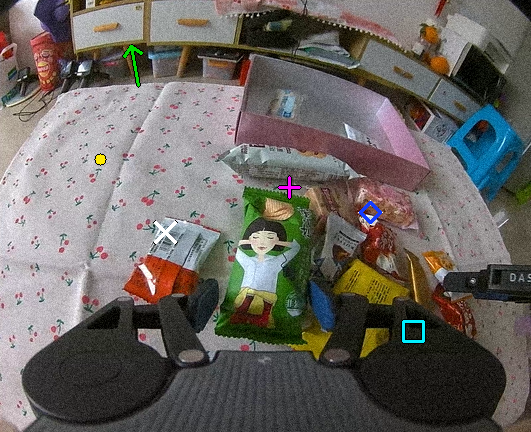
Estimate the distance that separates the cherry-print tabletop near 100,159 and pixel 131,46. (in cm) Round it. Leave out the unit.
100

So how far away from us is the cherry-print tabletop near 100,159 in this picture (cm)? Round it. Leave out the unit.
21

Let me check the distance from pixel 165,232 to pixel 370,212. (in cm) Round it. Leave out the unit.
20

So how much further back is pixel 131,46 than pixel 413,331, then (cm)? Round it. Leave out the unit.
70

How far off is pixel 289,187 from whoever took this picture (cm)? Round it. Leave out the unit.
24

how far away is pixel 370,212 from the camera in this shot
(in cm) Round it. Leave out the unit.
24

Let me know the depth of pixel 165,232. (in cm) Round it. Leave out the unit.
18

